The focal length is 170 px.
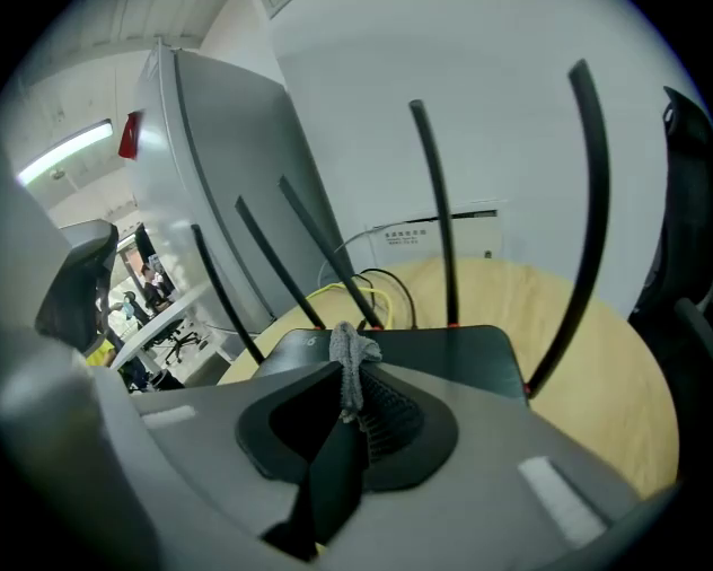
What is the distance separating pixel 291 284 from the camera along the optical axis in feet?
0.607

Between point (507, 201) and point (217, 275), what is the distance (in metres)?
0.451

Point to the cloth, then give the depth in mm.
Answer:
(353, 356), 103 mm

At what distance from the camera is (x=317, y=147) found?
33.8cm

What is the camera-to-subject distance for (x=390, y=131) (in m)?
0.255

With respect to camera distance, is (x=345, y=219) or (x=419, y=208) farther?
(x=345, y=219)

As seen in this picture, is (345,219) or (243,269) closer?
(243,269)

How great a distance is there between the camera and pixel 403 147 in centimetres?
26.5

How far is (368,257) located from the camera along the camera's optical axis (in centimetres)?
45.6

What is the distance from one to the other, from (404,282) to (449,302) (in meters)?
0.163

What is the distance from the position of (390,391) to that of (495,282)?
0.245 m

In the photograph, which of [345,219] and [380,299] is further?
[345,219]

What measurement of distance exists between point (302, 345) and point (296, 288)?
6.5cm

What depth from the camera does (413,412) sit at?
0.057 m

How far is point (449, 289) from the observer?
130 mm

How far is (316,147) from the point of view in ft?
1.113

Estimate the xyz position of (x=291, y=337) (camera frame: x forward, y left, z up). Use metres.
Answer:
(0.191, 0.077, -0.063)

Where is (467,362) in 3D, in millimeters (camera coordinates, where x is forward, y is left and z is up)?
(102, -78, -55)
